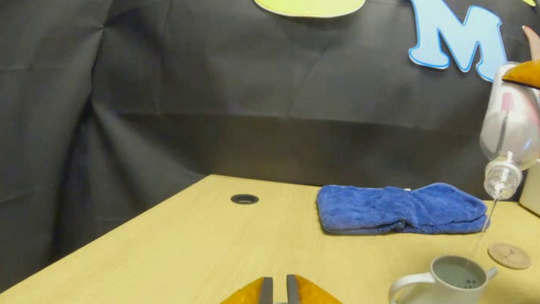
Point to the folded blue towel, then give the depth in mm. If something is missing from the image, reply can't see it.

(401, 209), 382 millimeters

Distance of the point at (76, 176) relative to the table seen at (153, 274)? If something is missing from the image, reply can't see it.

668 millimeters

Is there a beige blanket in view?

nope

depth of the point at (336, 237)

362 millimeters

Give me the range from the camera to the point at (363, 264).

276 millimeters

